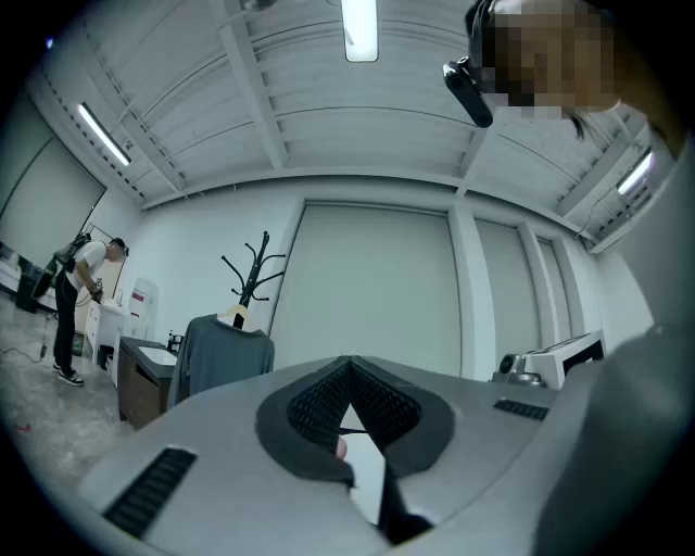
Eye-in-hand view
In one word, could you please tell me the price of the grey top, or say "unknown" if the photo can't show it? Unknown
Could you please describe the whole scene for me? This is a wide fisheye view of a room with white walls, a white beamed ceiling and long bright lights. A person wearing a device on their head leans in at the upper right, while another person stands bent over on the left. Various furnishings stand along the walls, and a dark gripper is at the bottom.
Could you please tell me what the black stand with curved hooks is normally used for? Hanging coats and hats
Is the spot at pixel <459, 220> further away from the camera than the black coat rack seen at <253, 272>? yes
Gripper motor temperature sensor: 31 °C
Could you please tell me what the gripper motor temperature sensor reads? 31 °C
